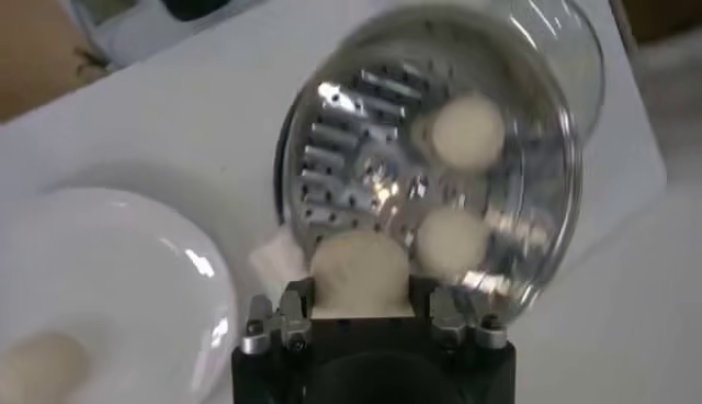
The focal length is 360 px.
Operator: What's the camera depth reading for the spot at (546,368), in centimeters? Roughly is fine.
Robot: about 64 cm
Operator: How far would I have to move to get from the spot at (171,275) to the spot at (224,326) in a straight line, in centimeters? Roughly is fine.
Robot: about 9 cm
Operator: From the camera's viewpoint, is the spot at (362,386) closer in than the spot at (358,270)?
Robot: yes
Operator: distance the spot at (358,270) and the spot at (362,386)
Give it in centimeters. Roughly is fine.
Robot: about 11 cm
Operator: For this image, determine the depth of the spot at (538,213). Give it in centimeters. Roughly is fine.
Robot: about 39 cm
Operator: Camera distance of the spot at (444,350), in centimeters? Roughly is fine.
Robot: about 15 cm
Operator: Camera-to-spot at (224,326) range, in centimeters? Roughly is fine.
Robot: about 46 cm
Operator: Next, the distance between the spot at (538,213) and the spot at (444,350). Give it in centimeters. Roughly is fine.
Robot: about 30 cm
